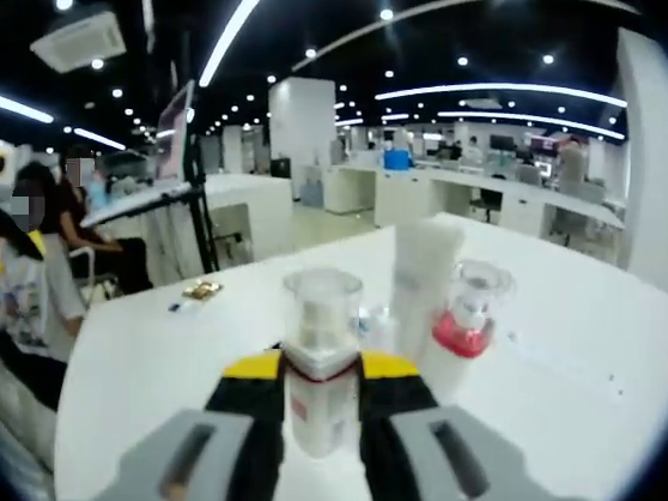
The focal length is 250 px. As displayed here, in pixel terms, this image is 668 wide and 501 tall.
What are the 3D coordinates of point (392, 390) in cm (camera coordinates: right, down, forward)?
(2.0, 4.8, 7.5)

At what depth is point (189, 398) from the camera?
0.204 m

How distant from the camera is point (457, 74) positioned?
3.424 meters

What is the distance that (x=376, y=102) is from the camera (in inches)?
193.82

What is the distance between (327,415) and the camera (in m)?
0.103

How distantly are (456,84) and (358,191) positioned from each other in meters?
3.143

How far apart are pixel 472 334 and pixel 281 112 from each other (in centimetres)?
482.4

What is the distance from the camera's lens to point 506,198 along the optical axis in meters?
1.669

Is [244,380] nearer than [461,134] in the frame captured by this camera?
Yes

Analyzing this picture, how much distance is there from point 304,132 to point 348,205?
1685 millimetres

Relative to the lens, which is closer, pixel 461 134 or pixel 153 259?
pixel 153 259

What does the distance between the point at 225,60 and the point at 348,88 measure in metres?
2.783

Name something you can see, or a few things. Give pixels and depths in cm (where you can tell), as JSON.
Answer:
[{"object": "white tube", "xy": [426, 270], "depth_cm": 15.7}, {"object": "red collar", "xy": [468, 313], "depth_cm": 12.9}, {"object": "red band", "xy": [321, 375]}, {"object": "white table", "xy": [165, 375], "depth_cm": 22.6}]

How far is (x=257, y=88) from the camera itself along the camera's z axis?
429.4 centimetres

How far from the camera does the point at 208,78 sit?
10.083ft

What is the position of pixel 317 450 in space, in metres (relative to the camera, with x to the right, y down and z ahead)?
(-0.008, 0.120, 0.115)

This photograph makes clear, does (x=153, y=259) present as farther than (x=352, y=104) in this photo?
No

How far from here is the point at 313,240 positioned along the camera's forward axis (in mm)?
2755
